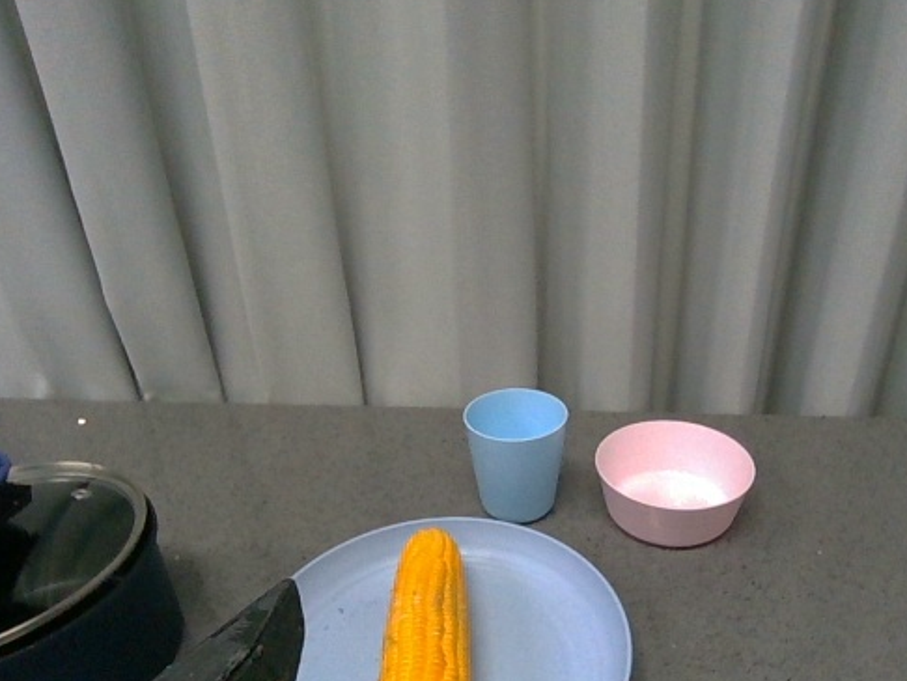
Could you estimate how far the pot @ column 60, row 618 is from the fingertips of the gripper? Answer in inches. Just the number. 14.6
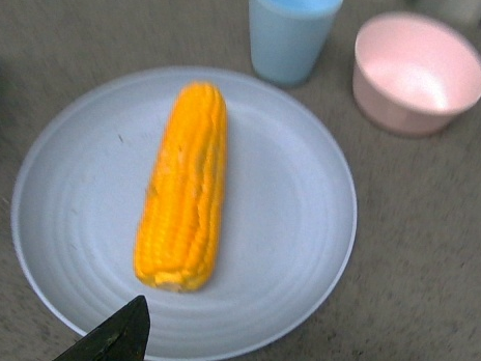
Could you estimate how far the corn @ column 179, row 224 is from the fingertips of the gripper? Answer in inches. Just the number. 6.1
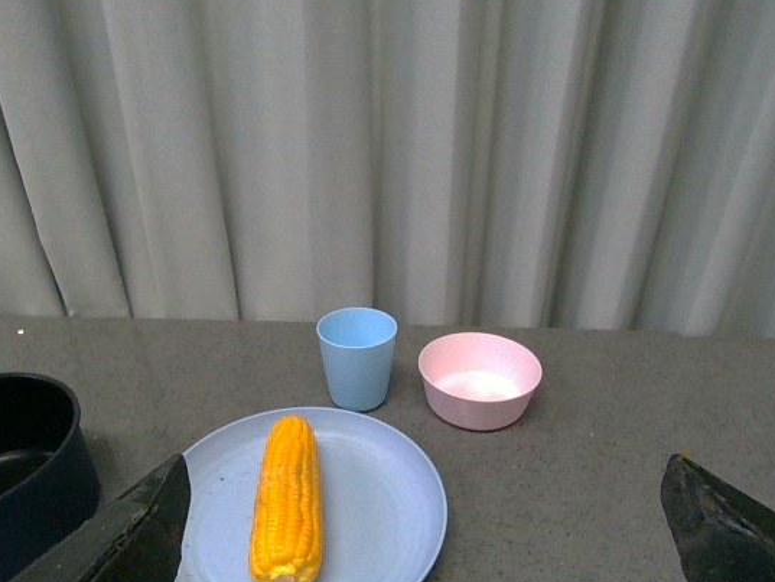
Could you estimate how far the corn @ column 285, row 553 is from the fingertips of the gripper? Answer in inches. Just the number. 11.8
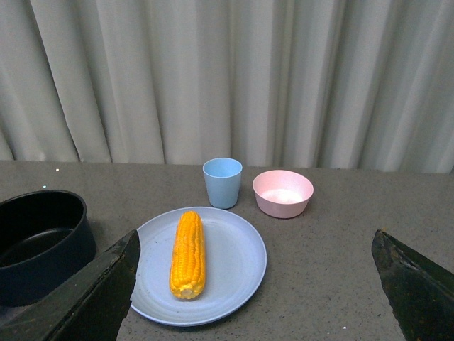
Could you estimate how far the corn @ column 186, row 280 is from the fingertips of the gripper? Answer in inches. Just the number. 11.7
